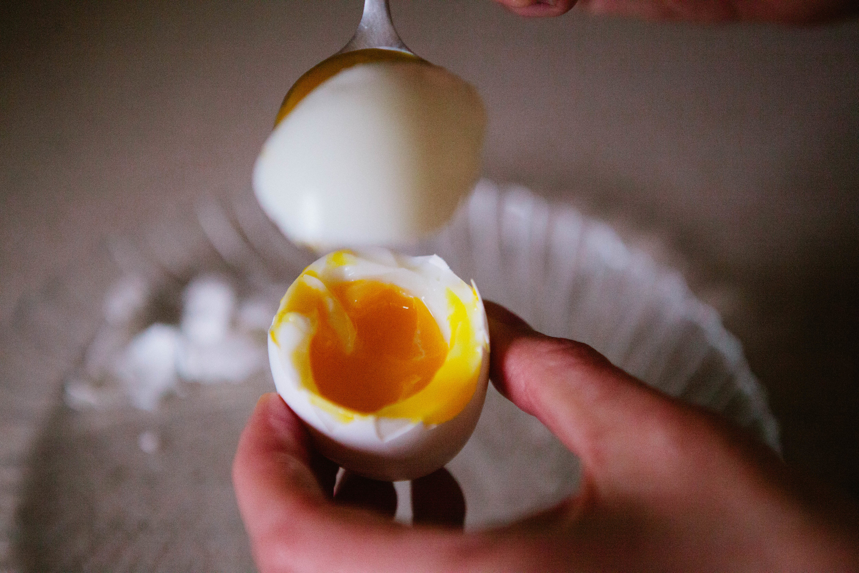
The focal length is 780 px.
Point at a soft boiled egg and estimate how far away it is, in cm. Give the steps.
Position in the image: (372, 155)
Endpoints: (260, 205), (482, 103)
Span in the image = √((482 − 260)² + (205 − 103)²) = 244 px
Physical span ≈ 4.4 cm
Depth = focal length × physical span ÷ span in the image = 780 × 4.4 ÷ 244 = 14.1 cm
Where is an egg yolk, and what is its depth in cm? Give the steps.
Position in the image: (376, 345)
Endpoints: (309, 355), (442, 337)
Span in the image = √((442 − 309)² + (355 − 337)²) = 134 px
Physical span ≈ 2.7 cm
Depth = focal length × physical span ÷ span in the image = 780 × 2.7 ÷ 134 = 15.7 cm
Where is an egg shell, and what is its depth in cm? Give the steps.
Position in the image: (373, 430)
Endpoints: (278, 393), (467, 439)
Span in the image = √((467 − 278)² + (439 − 393)²) = 195 px
Physical span ≈ 3.6 cm
Depth = focal length × physical span ÷ span in the image = 780 × 3.6 ÷ 195 = 14.4 cm
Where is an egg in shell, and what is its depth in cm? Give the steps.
Position in the image: (383, 360)
Endpoints: (328, 255), (436, 468)
Span in the image = √((436 − 328)² + (468 − 255)²) = 239 px
Physical span ≈ 4.6 cm
Depth = focal length × physical span ÷ span in the image = 780 × 4.6 ÷ 239 = 15.0 cm
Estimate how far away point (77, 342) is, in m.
0.197
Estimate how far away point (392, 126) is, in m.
0.139
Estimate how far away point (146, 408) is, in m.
0.200
